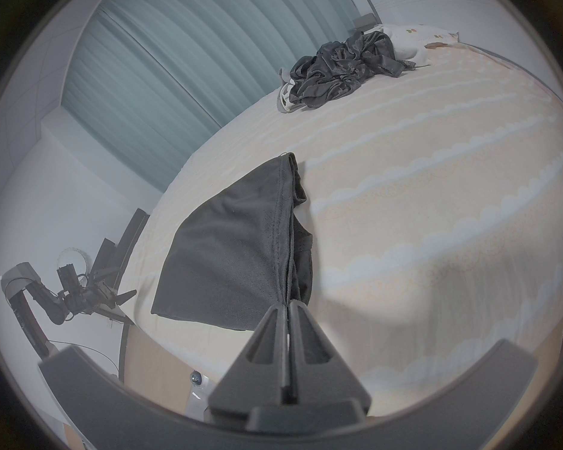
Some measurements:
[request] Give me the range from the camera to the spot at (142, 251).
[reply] 55.1 centimetres.
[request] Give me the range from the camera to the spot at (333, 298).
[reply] 10.1 centimetres.
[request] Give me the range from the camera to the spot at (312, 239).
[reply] 13.7 centimetres.
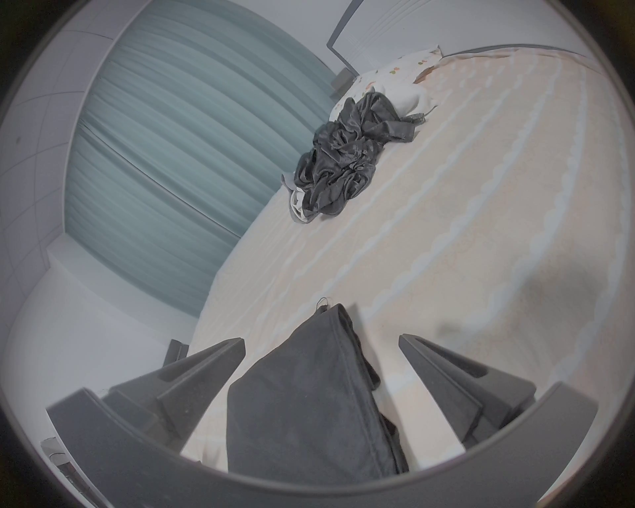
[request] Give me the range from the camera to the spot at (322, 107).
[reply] 114.9 centimetres.
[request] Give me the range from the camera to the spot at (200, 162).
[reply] 119.1 centimetres.
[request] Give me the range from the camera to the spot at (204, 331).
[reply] 75.2 centimetres.
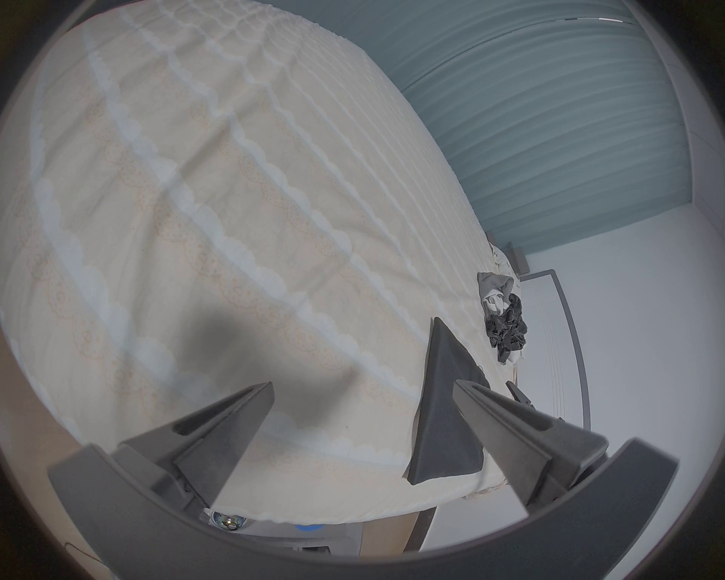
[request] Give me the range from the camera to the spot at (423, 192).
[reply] 40.3 centimetres.
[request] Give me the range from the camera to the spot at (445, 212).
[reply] 50.7 centimetres.
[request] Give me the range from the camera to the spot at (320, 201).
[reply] 17.5 centimetres.
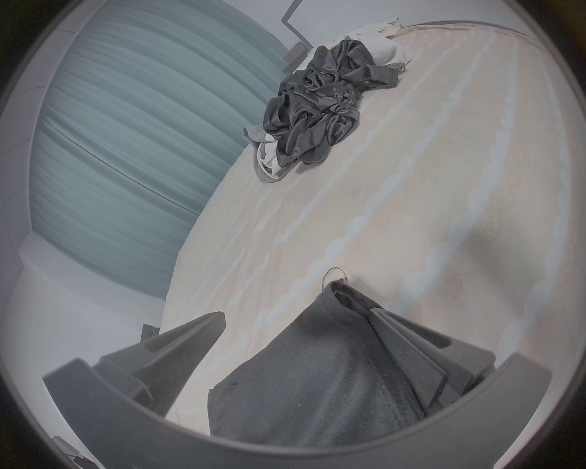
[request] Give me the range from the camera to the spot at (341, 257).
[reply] 14.3 centimetres.
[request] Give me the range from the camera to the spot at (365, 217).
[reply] 14.2 centimetres.
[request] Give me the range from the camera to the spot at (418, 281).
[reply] 9.0 centimetres.
